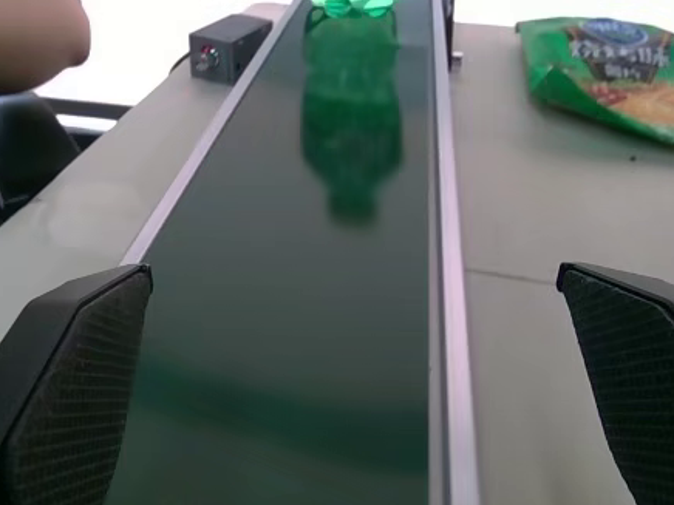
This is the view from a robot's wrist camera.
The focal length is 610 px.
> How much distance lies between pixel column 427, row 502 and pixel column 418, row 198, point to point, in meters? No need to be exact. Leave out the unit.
0.10
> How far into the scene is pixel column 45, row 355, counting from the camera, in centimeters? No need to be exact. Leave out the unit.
7
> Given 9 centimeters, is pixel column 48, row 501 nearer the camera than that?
Yes.
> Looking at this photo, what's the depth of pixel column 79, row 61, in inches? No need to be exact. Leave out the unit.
20
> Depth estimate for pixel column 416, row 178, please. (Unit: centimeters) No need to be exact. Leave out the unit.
20
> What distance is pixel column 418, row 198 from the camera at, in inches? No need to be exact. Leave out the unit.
8
